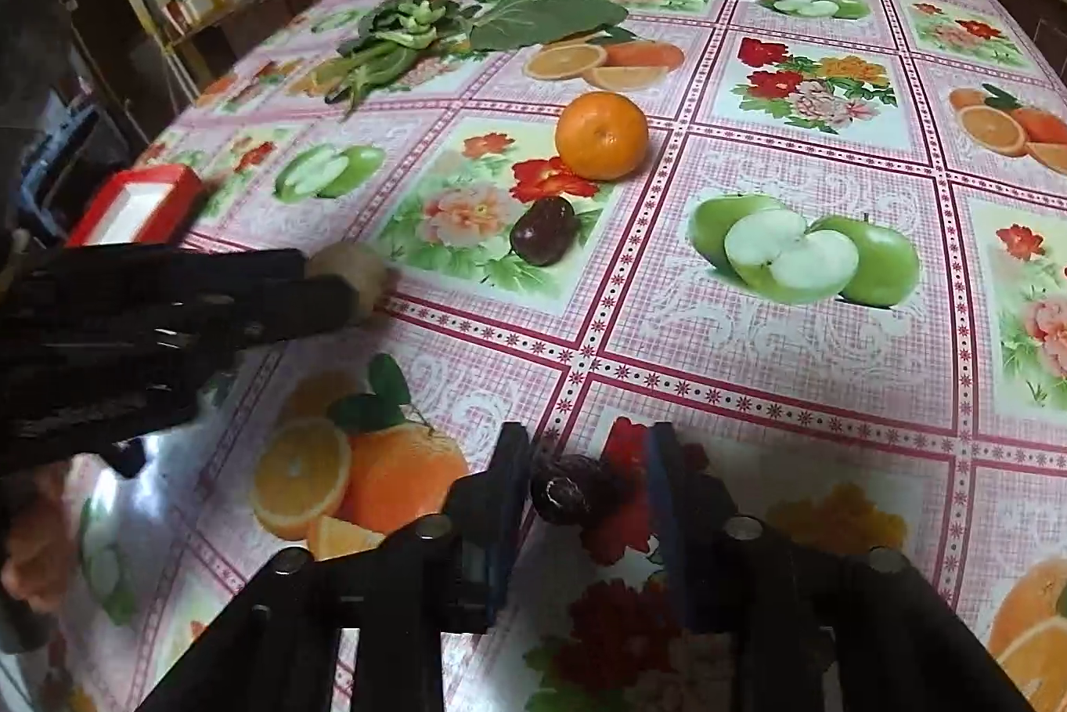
[request] Would you mind estimating how wide the orange is? Roughly is fine.
[reply] ~36 mm
[request] Camera-wise, the orange or the dark date, which is closer?
[reply] the dark date
